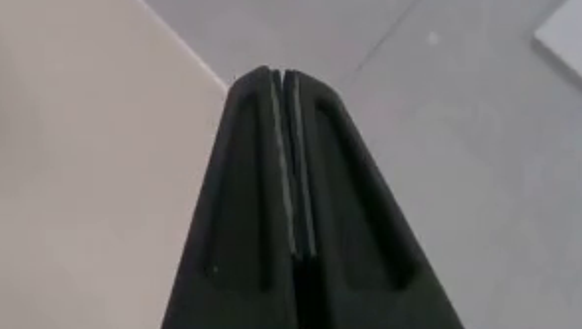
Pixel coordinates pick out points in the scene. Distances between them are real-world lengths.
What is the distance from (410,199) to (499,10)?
0.24 m

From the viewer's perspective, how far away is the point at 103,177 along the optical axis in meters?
0.48

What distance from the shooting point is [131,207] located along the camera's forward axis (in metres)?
0.48

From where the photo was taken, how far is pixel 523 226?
0.75 m

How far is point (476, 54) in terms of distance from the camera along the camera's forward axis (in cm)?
70.9

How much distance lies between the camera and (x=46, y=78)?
0.50m

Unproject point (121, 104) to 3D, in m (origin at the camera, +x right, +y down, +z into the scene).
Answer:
(-0.145, -0.052, 0.541)

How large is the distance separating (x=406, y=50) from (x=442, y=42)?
0.134ft

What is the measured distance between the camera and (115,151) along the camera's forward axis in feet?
1.65

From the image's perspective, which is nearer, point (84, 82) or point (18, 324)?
point (18, 324)

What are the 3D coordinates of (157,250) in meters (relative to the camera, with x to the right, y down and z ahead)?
(-0.097, 0.062, 0.467)

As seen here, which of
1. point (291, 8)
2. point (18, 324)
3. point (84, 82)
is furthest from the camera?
point (291, 8)

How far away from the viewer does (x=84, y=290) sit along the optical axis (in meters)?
0.41

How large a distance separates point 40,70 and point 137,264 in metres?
0.18

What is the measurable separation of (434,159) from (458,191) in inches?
1.75

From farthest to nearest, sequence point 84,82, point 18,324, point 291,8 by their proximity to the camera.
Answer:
point 291,8
point 84,82
point 18,324

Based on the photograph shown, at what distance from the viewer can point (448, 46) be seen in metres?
0.72

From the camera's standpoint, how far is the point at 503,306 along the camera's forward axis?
2.554 feet

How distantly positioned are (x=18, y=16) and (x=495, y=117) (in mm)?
500

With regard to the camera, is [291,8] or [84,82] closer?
[84,82]

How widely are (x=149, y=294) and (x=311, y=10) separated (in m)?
0.45

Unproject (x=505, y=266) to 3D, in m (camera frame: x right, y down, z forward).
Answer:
(0.241, 0.114, 0.768)
